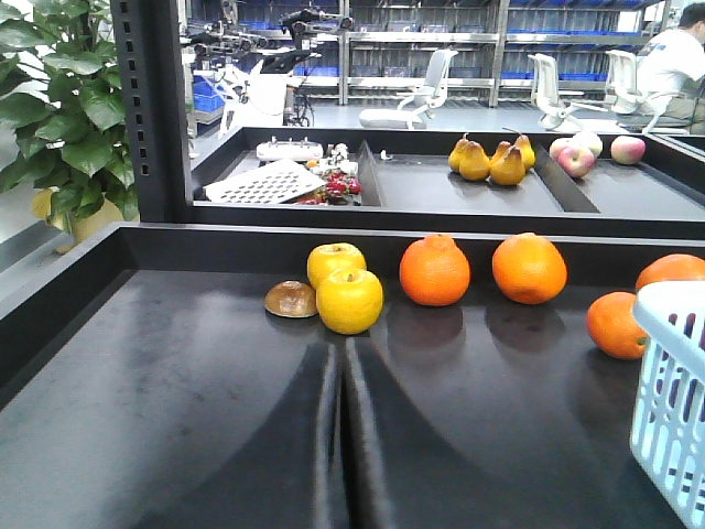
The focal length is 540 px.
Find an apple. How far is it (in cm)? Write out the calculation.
Position in the image: (628, 149)
Endpoints: (627, 136), (627, 164)
Size in pixels = 164 - 136 = 28 px
True size ≈ 7.7 cm
Depth = focal length * true size / size in pixels = 540 * 7.7 / 28 = 148.5 cm
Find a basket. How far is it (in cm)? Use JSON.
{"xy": [666, 440], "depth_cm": 43.3}
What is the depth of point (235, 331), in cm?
70.8
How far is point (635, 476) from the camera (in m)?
0.48
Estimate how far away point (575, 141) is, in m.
1.43
